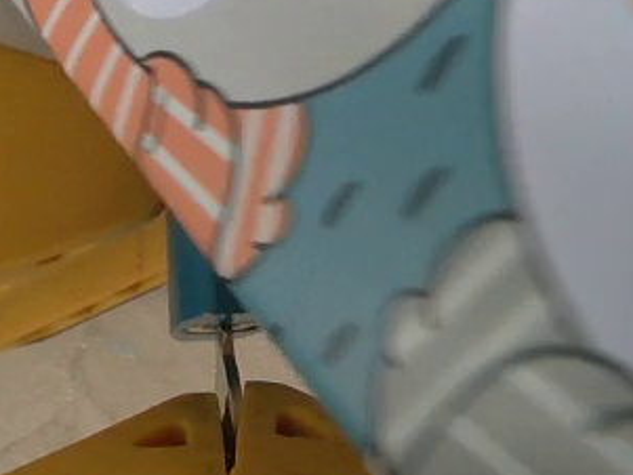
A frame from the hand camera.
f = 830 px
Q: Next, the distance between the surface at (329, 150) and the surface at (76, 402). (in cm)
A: 17.0cm
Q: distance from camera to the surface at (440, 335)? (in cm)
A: Somewhere near 4.4cm.
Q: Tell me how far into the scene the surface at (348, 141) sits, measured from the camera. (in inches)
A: It's about 1.8in away.
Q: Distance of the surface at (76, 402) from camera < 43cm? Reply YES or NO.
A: YES
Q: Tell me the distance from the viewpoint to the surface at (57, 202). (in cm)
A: I'd estimate 8.9cm.
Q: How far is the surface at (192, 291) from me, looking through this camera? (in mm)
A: Somewhere near 87mm.
